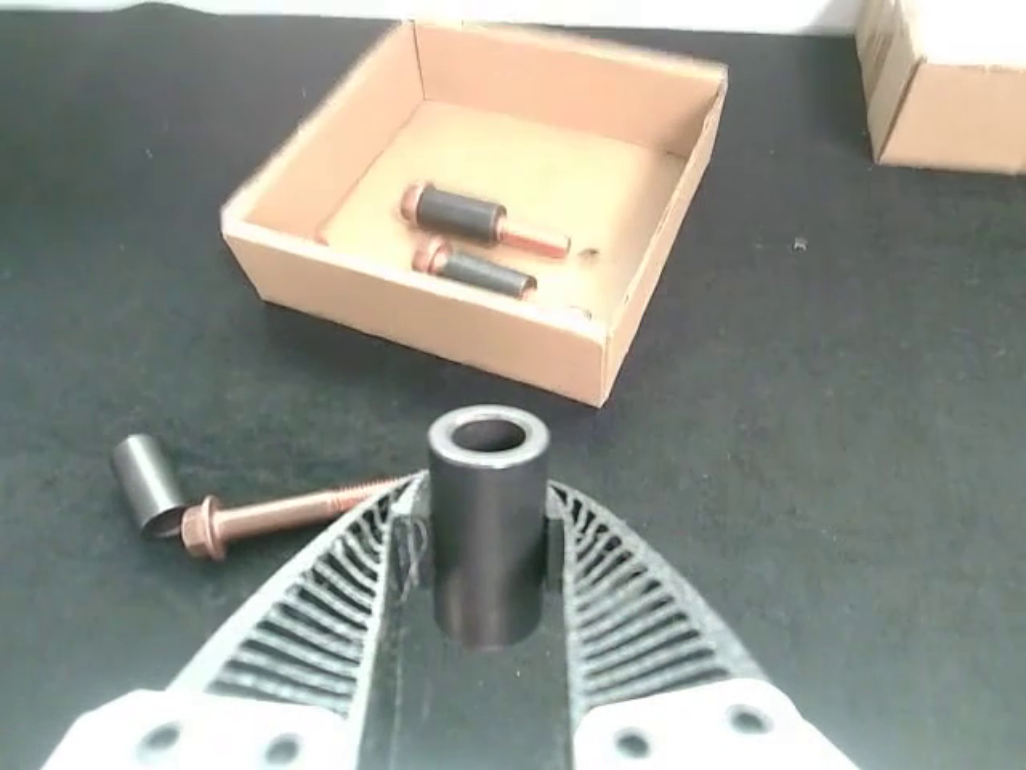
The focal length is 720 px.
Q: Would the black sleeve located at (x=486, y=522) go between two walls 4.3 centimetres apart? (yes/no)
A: Yes
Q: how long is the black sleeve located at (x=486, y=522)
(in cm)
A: 4.2
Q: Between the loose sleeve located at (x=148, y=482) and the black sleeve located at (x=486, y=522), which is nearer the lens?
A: black sleeve
